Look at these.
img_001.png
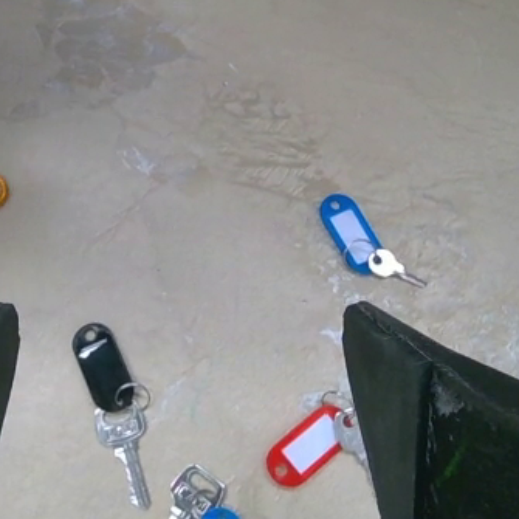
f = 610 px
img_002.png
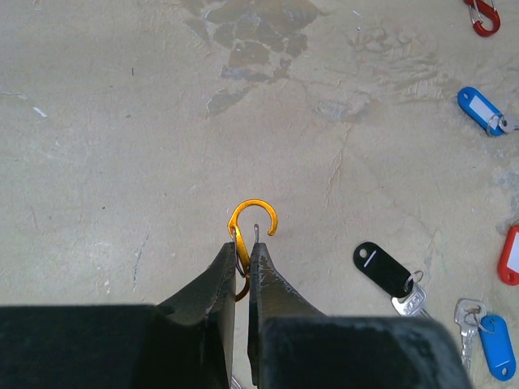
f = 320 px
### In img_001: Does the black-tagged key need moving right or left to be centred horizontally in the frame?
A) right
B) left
A

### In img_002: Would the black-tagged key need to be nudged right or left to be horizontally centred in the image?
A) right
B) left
B

